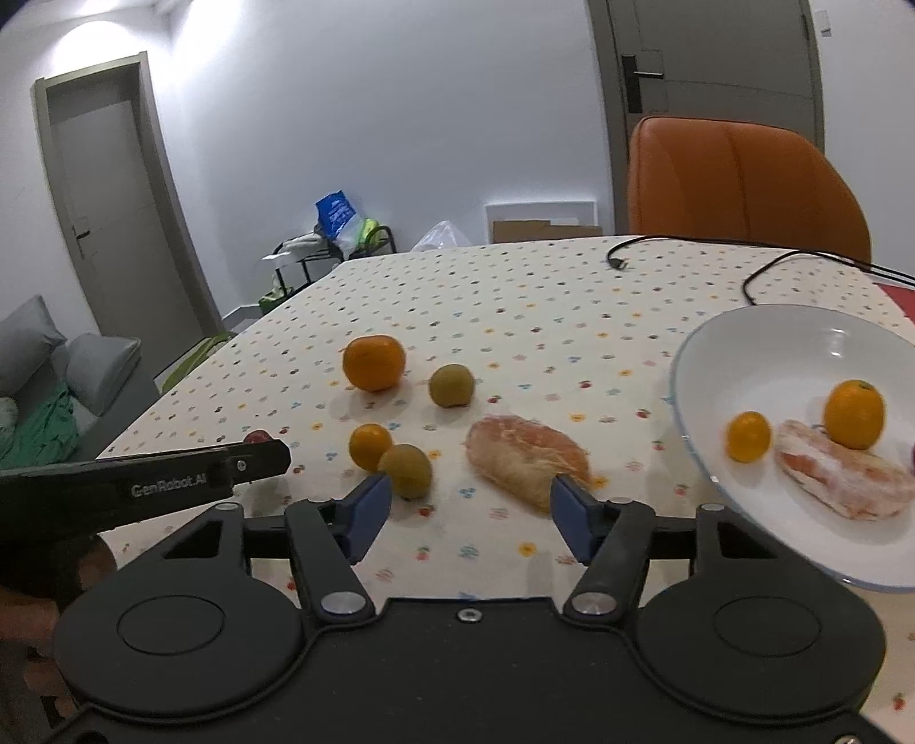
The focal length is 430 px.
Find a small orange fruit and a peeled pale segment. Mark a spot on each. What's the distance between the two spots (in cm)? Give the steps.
Small orange fruit: pixel (373, 360), depth ≈ 27.3 cm
Peeled pale segment: pixel (519, 453), depth ≈ 19.7 cm
Gap across the image ≈ 9.8 cm
Depth gap = 27.3 - 19.7 = 7.6 cm
Straight-line distance = sqrt(gap across the image^2 + depth gap^2) = sqrt(9.8^2 + 7.6^2) = 12.4 cm
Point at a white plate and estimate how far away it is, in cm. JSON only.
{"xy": [773, 360], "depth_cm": 21.2}
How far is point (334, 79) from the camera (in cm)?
153.1
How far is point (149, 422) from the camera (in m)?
0.309
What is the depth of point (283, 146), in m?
1.802
